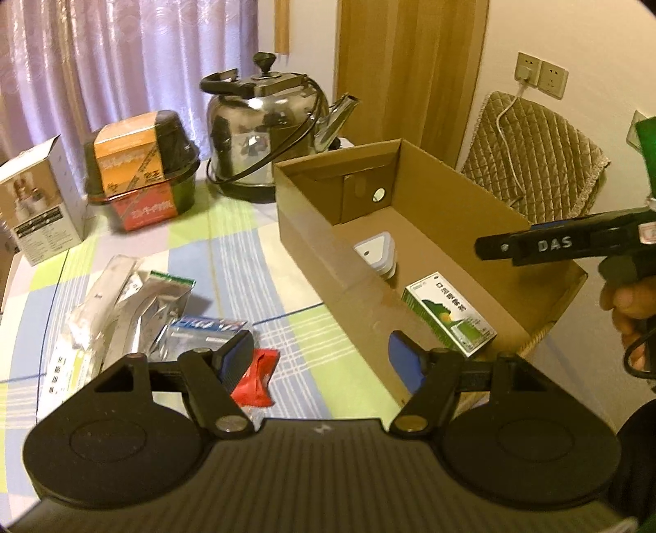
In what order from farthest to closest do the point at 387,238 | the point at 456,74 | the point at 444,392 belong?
the point at 456,74
the point at 387,238
the point at 444,392

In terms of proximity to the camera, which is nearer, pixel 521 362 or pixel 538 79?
pixel 521 362

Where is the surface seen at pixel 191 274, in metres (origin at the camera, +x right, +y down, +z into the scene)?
(-0.179, 0.017, 0.393)

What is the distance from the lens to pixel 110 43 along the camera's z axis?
0.802 m

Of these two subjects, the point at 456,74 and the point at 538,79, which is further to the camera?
the point at 456,74

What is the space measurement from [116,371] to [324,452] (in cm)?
6.8

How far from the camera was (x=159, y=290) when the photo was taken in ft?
1.009

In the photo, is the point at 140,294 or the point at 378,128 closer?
the point at 140,294

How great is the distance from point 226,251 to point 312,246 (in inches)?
6.37

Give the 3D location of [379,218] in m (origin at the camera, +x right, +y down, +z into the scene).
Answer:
(0.093, -0.071, 0.489)

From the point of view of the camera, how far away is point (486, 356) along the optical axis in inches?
12.39

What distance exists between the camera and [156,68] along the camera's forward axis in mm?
1019

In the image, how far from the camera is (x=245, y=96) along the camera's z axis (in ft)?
1.172

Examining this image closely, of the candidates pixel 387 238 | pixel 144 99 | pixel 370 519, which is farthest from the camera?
pixel 144 99

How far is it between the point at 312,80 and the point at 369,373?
451 millimetres

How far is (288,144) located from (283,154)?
18mm

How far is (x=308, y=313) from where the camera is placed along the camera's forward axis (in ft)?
1.173

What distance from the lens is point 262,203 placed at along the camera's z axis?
51.2 cm

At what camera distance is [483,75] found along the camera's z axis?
72.2 cm

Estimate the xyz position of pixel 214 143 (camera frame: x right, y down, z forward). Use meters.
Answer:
(-0.181, -0.200, 0.465)

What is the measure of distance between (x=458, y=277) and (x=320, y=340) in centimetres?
21.8

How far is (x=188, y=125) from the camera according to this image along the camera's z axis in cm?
127.2

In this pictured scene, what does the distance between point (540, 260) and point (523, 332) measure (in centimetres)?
24.5
